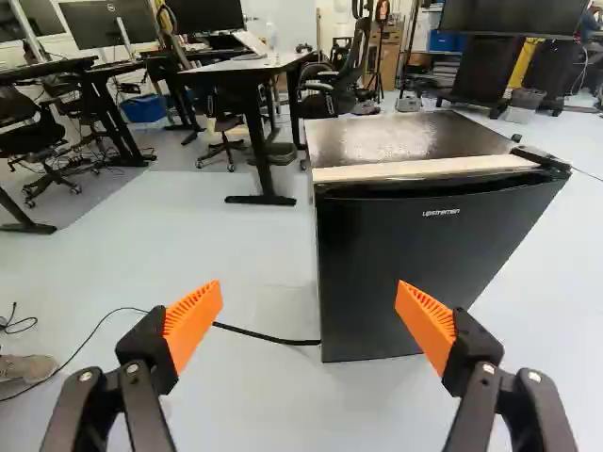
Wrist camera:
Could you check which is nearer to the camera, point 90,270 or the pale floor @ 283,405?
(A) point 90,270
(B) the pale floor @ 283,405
(B) the pale floor @ 283,405

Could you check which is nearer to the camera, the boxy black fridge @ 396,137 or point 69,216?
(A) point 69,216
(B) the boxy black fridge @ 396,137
(B) the boxy black fridge @ 396,137

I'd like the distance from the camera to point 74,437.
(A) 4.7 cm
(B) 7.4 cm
(B) 7.4 cm

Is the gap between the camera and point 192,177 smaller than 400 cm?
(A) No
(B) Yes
(B) Yes

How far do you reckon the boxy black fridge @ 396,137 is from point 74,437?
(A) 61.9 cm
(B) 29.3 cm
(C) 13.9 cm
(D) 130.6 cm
(A) 61.9 cm

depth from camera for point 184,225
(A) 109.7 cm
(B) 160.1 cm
(B) 160.1 cm

